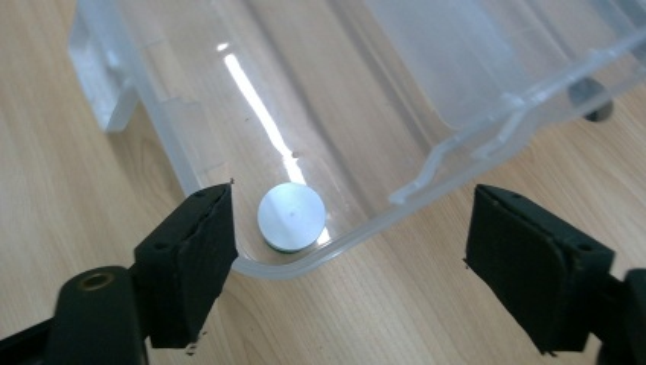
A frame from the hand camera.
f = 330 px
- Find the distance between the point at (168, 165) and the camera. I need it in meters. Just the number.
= 0.247
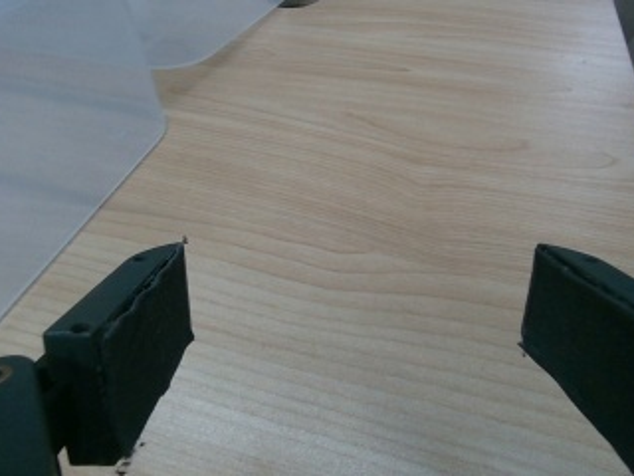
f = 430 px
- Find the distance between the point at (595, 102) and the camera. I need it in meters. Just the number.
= 0.248
